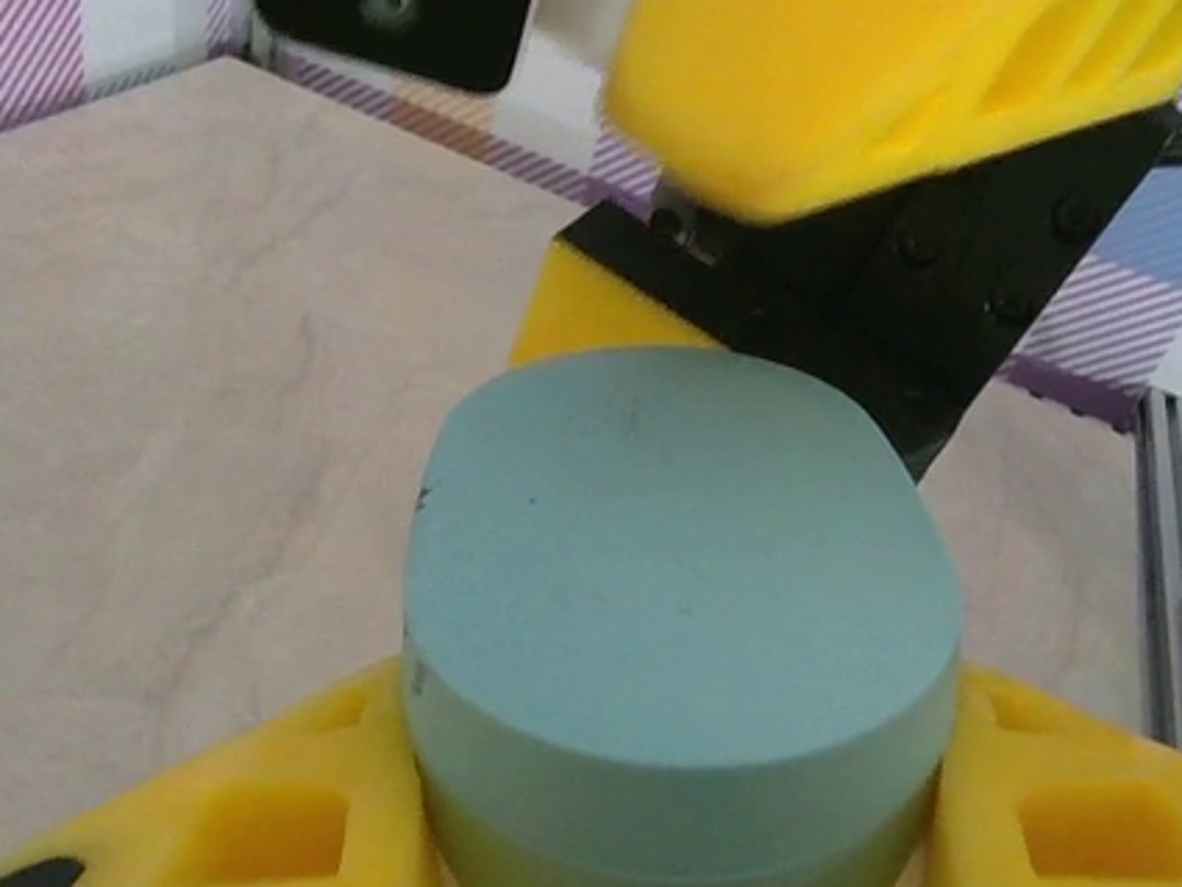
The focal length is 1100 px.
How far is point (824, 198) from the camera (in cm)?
7.4
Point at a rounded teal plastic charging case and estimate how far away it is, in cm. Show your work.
Pixel: (685, 599)
Endpoints: (404, 668), (955, 668)
Span in the image = 955 − 404 = 551 px
Actual span ≈ 3.4 cm
Depth = focal length × actual span / span in the image = 1100 × 3.4 / 551 = 6.8 cm
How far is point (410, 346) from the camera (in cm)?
58.8
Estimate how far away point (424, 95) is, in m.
0.872
